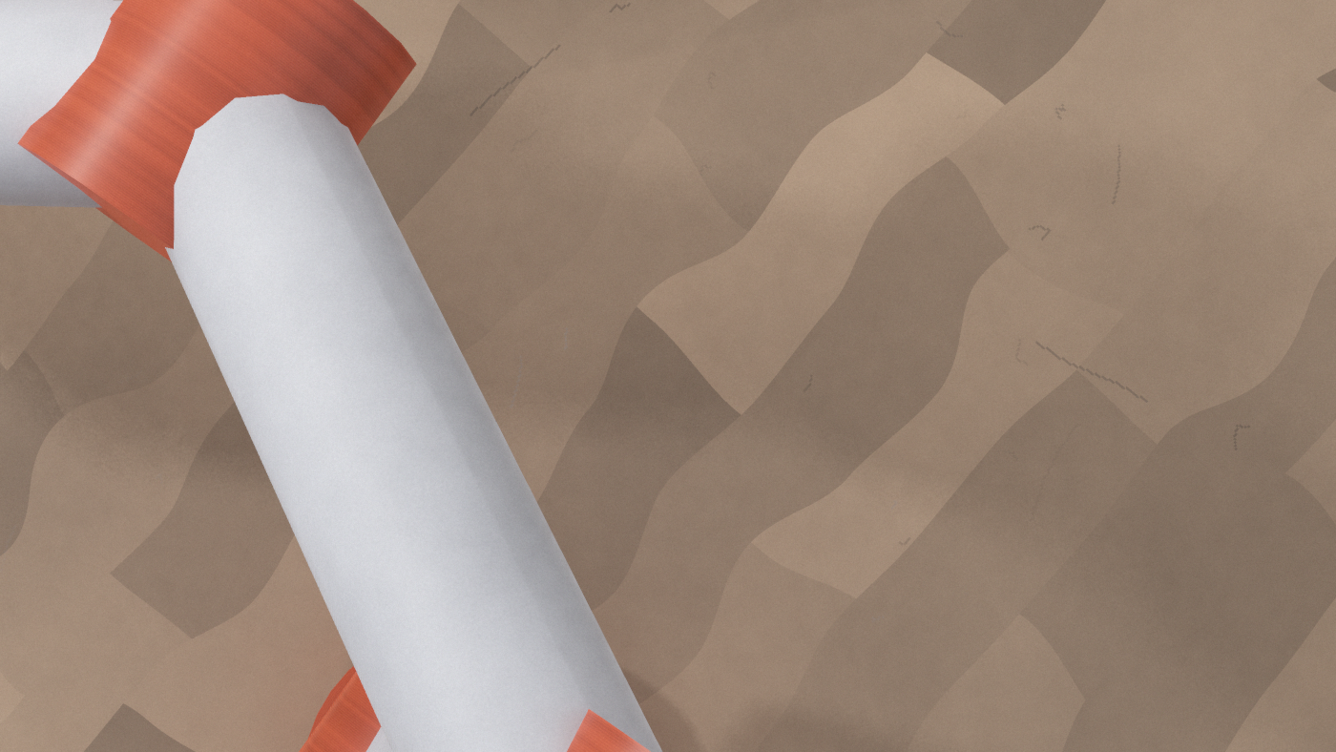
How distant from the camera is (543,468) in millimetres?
1084

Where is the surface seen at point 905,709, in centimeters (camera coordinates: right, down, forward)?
(7.7, 10.8, 107.2)

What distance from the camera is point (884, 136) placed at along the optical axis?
1097 millimetres

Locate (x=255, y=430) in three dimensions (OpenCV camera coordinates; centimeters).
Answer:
(-10.4, 1.4, 82.7)

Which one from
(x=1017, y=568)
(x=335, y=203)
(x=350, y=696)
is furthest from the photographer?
(x=1017, y=568)

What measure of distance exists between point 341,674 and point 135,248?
157 millimetres

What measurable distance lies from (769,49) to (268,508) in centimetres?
22.6

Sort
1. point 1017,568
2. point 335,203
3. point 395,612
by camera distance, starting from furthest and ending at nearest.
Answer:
point 1017,568 → point 335,203 → point 395,612

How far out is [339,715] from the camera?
0.95 m

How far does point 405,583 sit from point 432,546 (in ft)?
0.04

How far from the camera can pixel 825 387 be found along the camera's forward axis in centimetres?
108.6

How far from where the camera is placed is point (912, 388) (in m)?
1.09

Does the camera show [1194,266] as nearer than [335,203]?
No

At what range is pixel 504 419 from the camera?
108.6 centimetres

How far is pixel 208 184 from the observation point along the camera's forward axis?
84.9 cm

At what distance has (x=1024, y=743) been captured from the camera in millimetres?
1070

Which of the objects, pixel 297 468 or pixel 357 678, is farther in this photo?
pixel 357 678

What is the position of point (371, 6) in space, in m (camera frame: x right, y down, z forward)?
(-0.099, -0.124, 1.105)

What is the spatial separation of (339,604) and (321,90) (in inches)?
5.91

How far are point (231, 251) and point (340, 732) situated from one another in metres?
0.17

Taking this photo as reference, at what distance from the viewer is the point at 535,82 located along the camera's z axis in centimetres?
110.1

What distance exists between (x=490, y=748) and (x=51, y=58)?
0.24m
